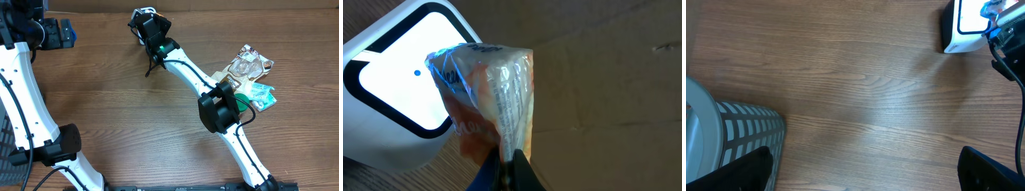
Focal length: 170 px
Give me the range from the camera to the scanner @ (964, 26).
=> Roughly 378 mm.
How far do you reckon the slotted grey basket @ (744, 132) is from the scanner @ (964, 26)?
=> Looks like 469 mm.
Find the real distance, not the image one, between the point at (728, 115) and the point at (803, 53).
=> About 271 mm.
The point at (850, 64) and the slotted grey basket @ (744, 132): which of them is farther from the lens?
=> My answer is the point at (850, 64).
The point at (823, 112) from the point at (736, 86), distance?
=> Looks like 245 mm.
